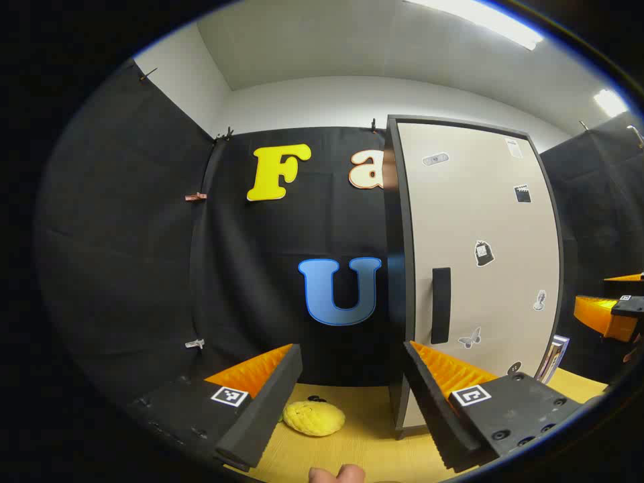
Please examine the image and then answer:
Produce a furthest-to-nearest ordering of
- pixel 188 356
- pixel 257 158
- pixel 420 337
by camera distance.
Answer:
pixel 257 158 > pixel 188 356 > pixel 420 337

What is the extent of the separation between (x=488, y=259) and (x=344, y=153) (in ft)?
2.709

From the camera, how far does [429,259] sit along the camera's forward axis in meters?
0.323

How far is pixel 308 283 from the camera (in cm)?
79.8

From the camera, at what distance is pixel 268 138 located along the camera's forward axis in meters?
0.969

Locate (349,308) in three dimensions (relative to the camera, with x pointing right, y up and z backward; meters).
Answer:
(0.100, -0.290, -0.768)

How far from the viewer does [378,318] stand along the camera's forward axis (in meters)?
0.750

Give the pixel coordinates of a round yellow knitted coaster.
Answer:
(313, 417)

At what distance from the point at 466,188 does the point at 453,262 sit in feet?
0.532

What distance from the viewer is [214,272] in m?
0.853

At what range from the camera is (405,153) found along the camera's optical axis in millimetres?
366

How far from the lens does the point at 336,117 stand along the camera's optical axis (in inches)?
39.85

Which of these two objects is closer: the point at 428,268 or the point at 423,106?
the point at 428,268

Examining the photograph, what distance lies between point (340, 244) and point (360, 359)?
0.538m

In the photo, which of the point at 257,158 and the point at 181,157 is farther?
the point at 257,158

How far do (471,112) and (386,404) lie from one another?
186.3 centimetres

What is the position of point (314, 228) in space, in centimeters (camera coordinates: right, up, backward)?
(-2.9, 5.8, -84.4)

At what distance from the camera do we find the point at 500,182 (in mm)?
298
